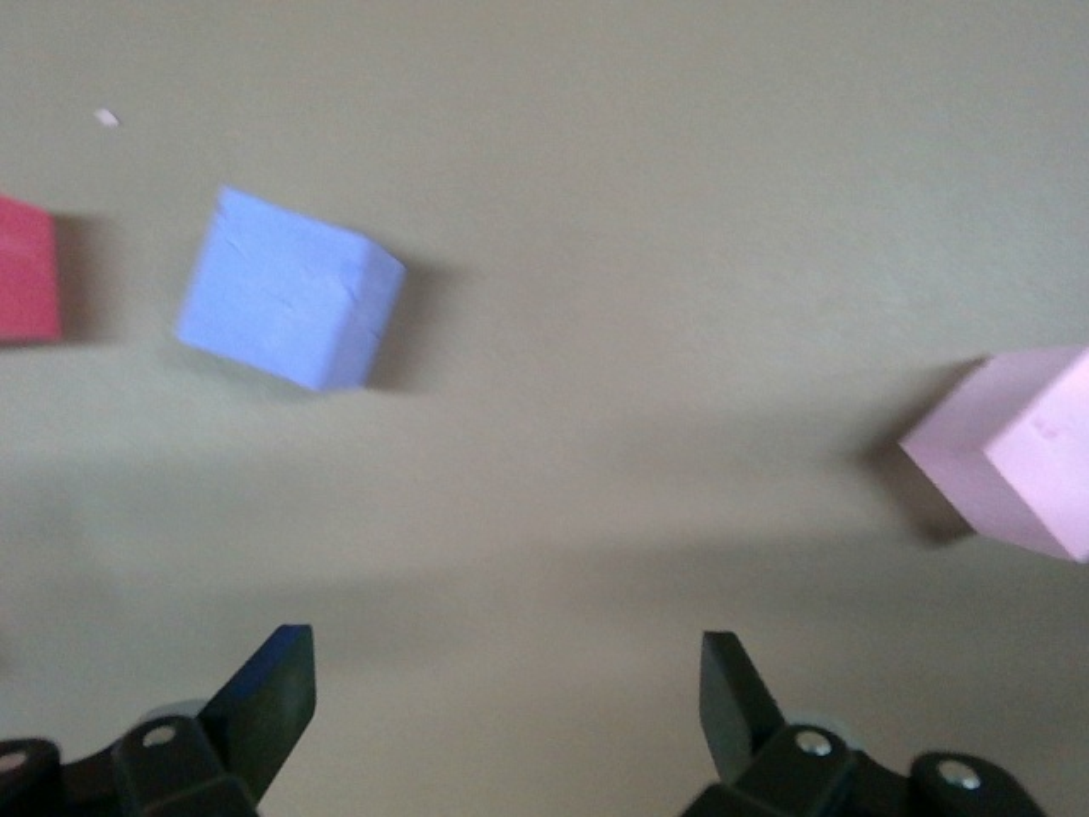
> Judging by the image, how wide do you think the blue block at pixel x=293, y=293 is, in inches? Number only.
3.2
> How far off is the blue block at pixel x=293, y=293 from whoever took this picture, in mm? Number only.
252
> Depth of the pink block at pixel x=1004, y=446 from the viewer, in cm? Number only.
25.4
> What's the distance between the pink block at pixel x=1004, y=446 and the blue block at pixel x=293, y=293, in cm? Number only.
28.2
